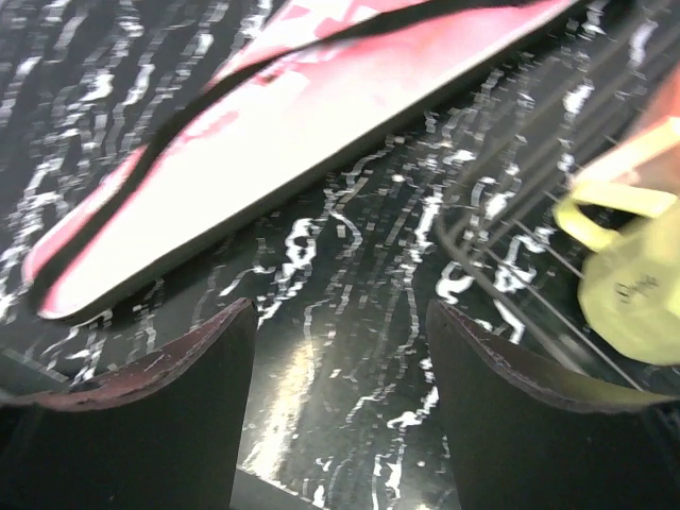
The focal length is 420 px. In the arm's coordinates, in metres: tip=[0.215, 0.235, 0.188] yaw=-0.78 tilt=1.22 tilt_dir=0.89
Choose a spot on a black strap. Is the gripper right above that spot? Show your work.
Black strap: pixel (395, 20)
Going straight down, the gripper lands at: (405, 359)
Gap right in the picture ≈ 0.014 m, ignoring height (the point only appears left of the landing spot because of the viewpoint)
Gap up in the picture ≈ 0.270 m
Picture right, in the arm's axes = (cos(yaw), sin(yaw)) = (cos(-0.78), sin(-0.78)) = (0.711, -0.703)
Picture up, in the arm's axes = (-sin(yaw), cos(yaw)) = (0.703, 0.711)
Move = gap right × picture right + gap up × picture up = 0.014 × (0.711, -0.703) + 0.270 × (0.703, 0.711) = (0.200, 0.182) m
Goal = tip + move = (0.215, 0.235) + (0.200, 0.182) = (0.415, 0.417) m
Length of the move = √(0.200² + 0.182²) = 0.270 m
Lined up (within 0.02 m)? 0.270 ≥ 0.02, so no
